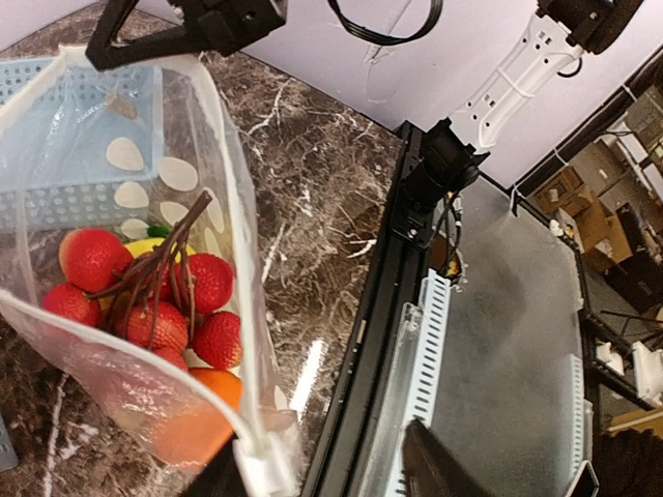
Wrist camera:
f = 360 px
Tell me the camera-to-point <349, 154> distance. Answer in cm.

54.0 centimeters.

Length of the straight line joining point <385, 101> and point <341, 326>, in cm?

48.4 centimeters.

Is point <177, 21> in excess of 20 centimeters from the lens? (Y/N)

Y.

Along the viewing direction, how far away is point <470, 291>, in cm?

49.9 centimeters.

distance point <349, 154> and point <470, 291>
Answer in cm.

28.0 centimeters.

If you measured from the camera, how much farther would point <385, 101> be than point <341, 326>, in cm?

28.0 centimeters.

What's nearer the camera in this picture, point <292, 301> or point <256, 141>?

Point <292, 301>.

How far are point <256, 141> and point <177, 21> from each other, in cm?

38.3 centimeters.

